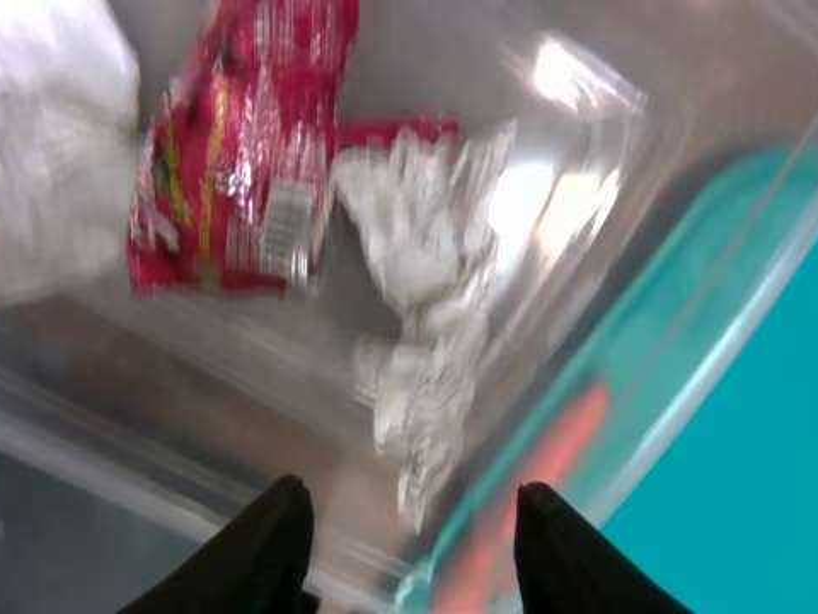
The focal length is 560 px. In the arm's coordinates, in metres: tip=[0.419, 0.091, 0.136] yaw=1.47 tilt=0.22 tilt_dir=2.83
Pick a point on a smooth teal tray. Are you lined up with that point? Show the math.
Smooth teal tray: pixel (791, 512)
Where the gripper would land: (399, 314)
Offset right in the image: about 0.186 m
Offset up in the image: about -0.100 m
Image right, in the arm's axes = (cos(yaw), sin(yaw)) = (cos(1.47), sin(1.47)) = (0.101, 0.995)
Image up, in the arm's axes = (-sin(yaw), cos(yaw)) = (-0.995, 0.101)
Move = offset right * image right + offset up * image up = 0.186 * (0.101, 0.995) + (-0.100) * (-0.995, 0.101) = (0.118, 0.175) m
New position = tip + move = (0.419, 0.091) + (0.118, 0.175) = (0.537, 0.266) m
Length of the move = sqrt(0.118^2 + 0.175^2) = 0.211 m
Lined up (within 0.02 m)? 0.211 >= 0.02, so no
